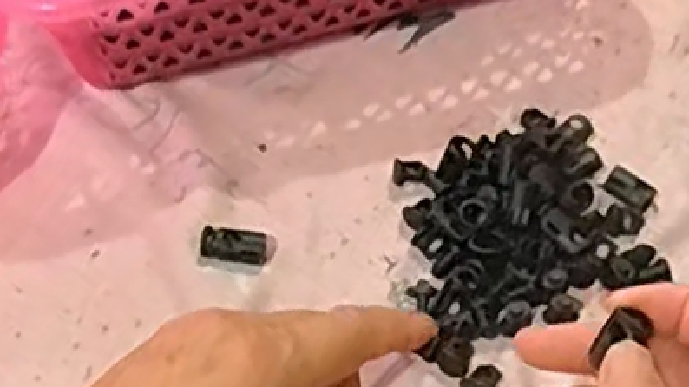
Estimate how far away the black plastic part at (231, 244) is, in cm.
38.0
